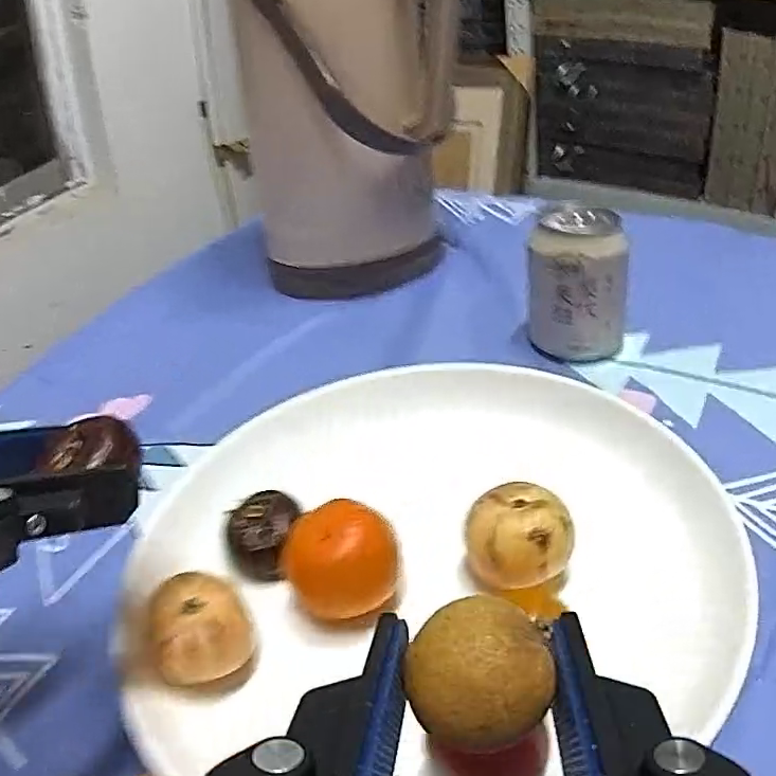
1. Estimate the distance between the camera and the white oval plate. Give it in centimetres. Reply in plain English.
It's roughly 25.7 cm from the lens.
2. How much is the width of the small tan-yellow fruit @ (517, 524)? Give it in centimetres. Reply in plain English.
The small tan-yellow fruit @ (517, 524): about 4.2 cm.
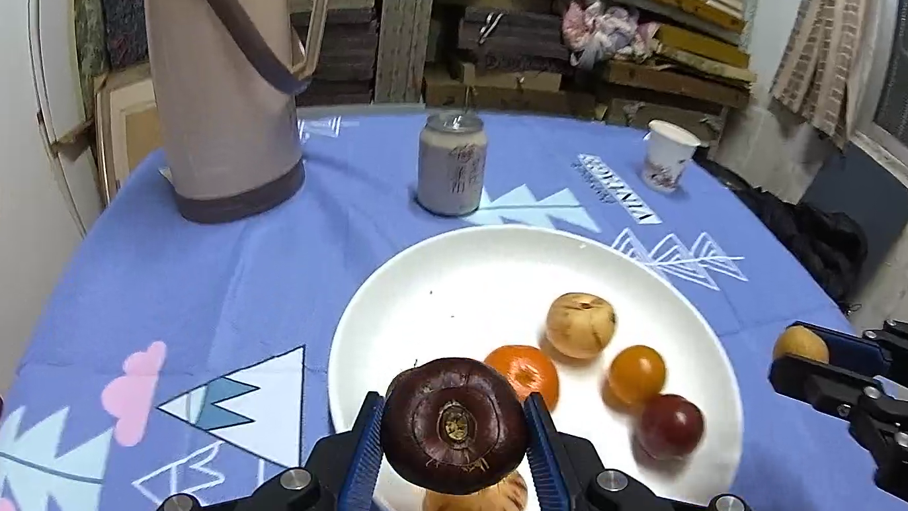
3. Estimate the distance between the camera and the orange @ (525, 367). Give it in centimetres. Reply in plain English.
It's roughly 20.4 cm from the lens.
